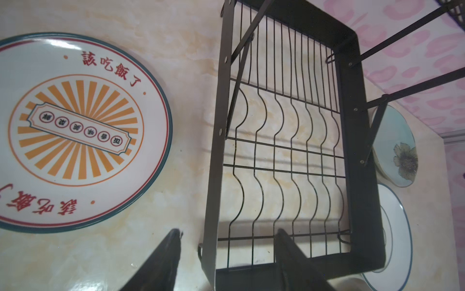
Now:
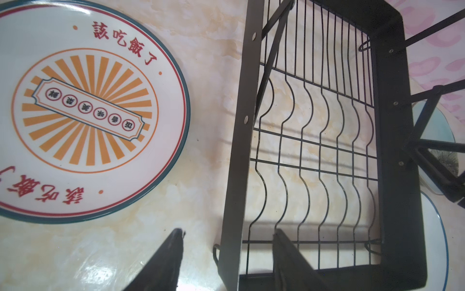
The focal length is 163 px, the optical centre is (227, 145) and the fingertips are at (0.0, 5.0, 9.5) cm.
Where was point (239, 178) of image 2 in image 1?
[215, 182]
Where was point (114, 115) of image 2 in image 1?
[103, 132]
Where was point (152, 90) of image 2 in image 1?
[137, 108]
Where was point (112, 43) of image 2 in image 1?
[100, 69]
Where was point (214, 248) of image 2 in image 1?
[199, 247]
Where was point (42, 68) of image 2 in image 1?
[36, 94]
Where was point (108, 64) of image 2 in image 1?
[96, 87]
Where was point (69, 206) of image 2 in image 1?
[63, 216]
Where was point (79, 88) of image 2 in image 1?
[70, 110]
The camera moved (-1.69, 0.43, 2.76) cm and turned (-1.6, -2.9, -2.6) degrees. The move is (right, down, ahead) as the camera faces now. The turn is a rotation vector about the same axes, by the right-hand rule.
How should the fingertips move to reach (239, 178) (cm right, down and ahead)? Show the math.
Match in image 1: (215, 182)
Lens distortion: small
With the camera's turn undone = (215, 182) rotated by (1.6, 2.9, 2.6) degrees = (222, 177)
Disparity in x = 222 − 239 = -17 px
Pixels from centre = 222 − 227 = -5 px
Depth = (focal length × move right − pixels from centre × move ahead) ÷ disparity = (163 × (-1.69) − (-5) × 2.76) ÷ (-17) = (-275.47 − (-13.8)) ÷ (-17) = -261.67 ÷ (-17) = 15.4 cm
Right of the camera ≈ 1.2 cm
Down from the camera ≈ 2.9 cm
From the fingertips = (right, down, depth) − fingertips = (1.2, 2.9, 15.4) − (0.0, 5.0, 9.5) = (1.2, -2.1, 5.9) cm
Between the fingers? no
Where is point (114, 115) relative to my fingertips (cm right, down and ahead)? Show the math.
Match in image 1: (103, 132)
Lens distortion: small
With the camera's turn undone = (103, 132) rotated by (1.6, 2.9, 2.6) degrees = (116, 123)
Disparity in y = 123 − 115 = 8 px, too small to triangulate
Depth ≈ 17.6 cm
Right of the camera ≈ -12.2 cm
Down from the camera ≈ -3.0 cm
From the fingertips = (right, down, depth) − fingertips = (-12.2, -3.0, 17.6) − (0.0, 5.0, 9.5) = (-12.2, -8.0, 8.1) cm
Between the fingers? no
